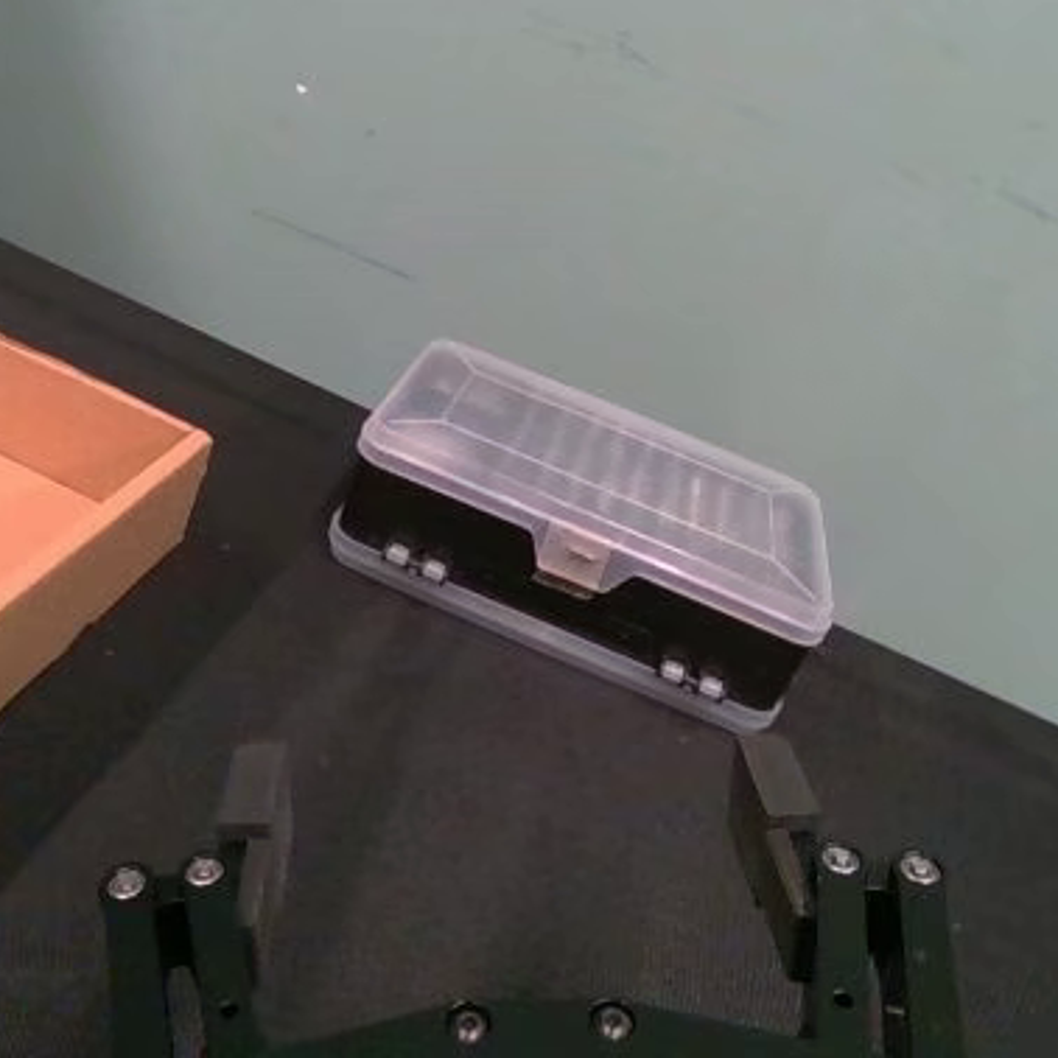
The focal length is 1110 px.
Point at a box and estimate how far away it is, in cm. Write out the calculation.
Position in the image: (614, 541)
Edges: (358, 438), (827, 631)
Span in the image = √((827 − 358)² + (631 − 438)²) = 507 px
Physical span ≈ 15.1 cm
Depth = focal length × physical span / span in the image = 1110 × 15.1 / 507 = 33.1 cm
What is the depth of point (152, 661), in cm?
29.4
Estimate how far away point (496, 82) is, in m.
0.659
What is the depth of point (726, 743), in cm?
33.9
